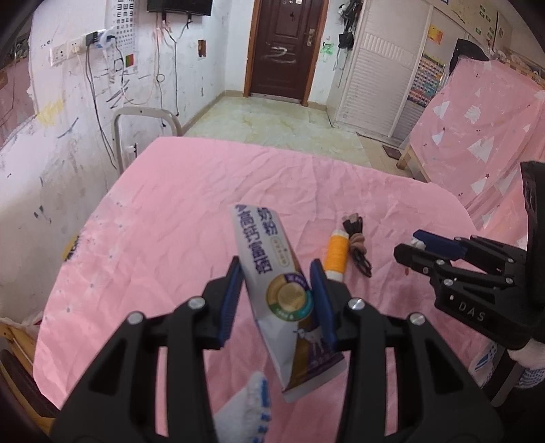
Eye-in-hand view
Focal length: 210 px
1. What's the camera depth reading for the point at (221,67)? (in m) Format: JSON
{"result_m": 2.12}
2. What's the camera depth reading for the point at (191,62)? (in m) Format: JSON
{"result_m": 1.39}
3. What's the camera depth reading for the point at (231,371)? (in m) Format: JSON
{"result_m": 0.11}
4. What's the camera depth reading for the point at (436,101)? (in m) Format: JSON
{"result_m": 1.27}
